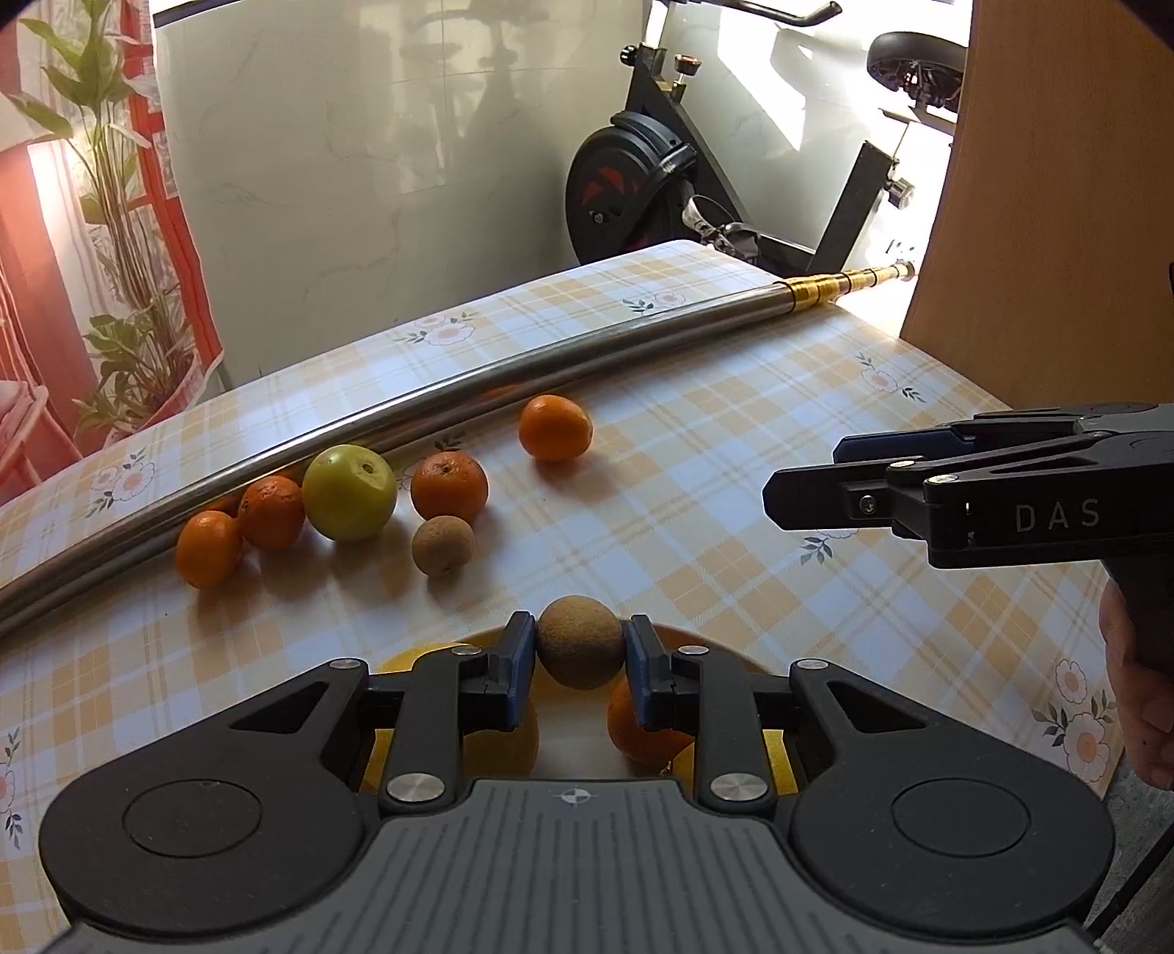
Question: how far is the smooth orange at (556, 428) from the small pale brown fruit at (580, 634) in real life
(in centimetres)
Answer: Roughly 15.9 centimetres.

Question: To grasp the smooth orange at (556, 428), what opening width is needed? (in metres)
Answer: Something like 0.039 metres.

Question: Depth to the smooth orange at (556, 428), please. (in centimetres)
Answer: 28.3 centimetres from the camera.

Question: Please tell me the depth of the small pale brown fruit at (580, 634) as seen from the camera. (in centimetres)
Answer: Roughly 14.1 centimetres.

